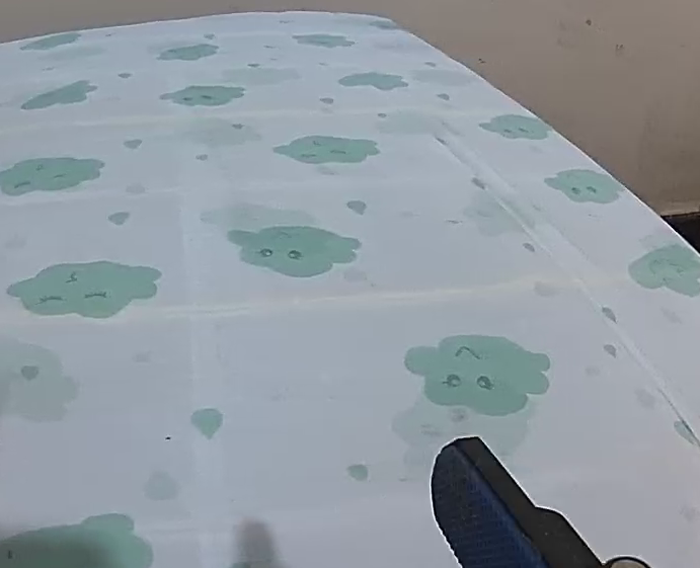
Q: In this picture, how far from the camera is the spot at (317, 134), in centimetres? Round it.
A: 43 centimetres
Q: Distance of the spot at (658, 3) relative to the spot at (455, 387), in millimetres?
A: 1161 millimetres
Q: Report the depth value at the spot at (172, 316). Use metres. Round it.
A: 0.27 metres
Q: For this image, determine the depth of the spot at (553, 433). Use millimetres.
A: 243 millimetres
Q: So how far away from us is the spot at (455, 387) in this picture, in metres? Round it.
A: 0.26 metres
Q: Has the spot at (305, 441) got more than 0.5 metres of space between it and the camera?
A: No
